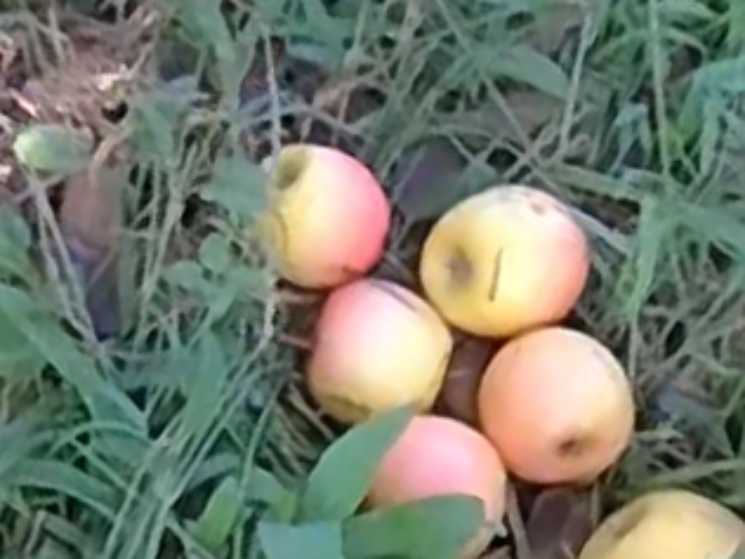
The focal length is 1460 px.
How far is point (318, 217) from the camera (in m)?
0.53
